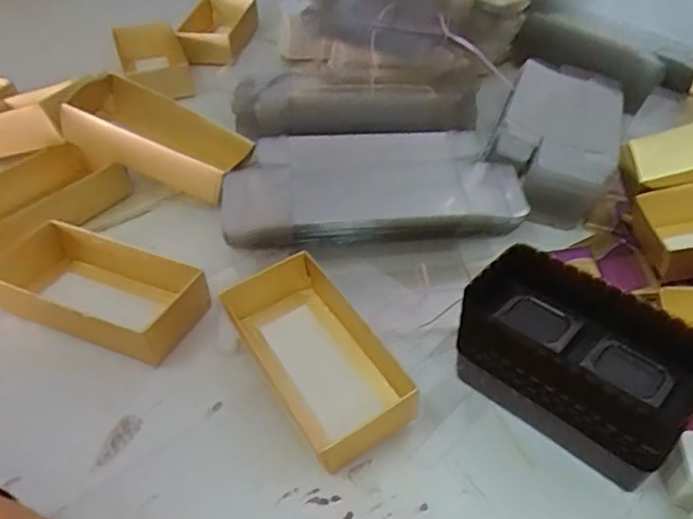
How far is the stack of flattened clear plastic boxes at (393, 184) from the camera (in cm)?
41.2
